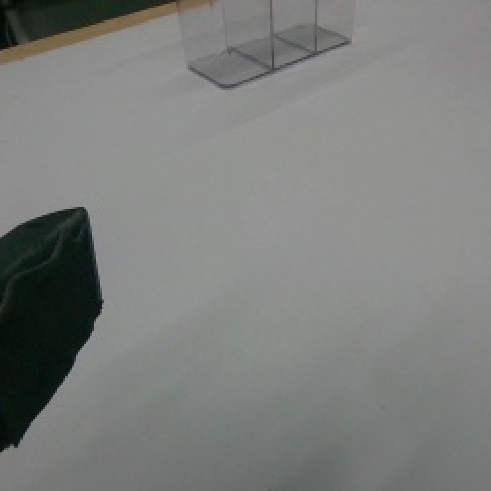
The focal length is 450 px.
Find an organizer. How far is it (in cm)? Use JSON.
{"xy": [248, 35], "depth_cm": 30.4}
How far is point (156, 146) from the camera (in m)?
0.268
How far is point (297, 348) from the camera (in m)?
0.165
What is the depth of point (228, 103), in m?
0.302
